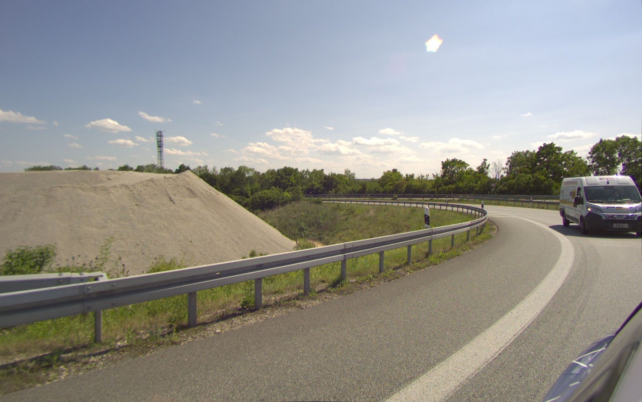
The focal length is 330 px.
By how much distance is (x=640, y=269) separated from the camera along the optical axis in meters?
6.95

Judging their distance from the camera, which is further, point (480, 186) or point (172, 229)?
point (480, 186)

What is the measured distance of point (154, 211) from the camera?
2971cm

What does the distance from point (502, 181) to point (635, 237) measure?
58.0 meters

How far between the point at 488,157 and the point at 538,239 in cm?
6881

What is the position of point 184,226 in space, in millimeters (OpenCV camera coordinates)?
(-11991, 2514, 29974)

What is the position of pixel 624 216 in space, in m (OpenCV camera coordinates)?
(11.93, 0.73, 12.88)

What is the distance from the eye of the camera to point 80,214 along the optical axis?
26.2m

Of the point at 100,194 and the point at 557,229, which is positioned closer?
the point at 557,229

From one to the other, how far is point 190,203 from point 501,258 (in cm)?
3025

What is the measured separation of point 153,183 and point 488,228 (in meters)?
30.0

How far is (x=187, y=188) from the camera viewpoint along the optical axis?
117ft

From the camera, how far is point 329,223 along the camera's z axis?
5210 centimetres

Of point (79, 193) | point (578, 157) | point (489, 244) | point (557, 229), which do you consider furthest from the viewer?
point (578, 157)

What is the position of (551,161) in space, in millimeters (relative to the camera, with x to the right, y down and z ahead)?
(42432, -6161, 60092)

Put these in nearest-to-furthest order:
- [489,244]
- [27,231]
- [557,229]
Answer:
[489,244], [557,229], [27,231]

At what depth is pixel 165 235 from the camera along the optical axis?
1100 inches

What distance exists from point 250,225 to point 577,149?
200 feet

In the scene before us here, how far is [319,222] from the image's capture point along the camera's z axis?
52375 mm

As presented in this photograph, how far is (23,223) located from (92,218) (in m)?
4.28

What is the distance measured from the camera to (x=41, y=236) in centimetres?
2383

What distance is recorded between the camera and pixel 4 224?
24.4 meters

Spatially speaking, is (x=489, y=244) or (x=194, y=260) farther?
(x=194, y=260)
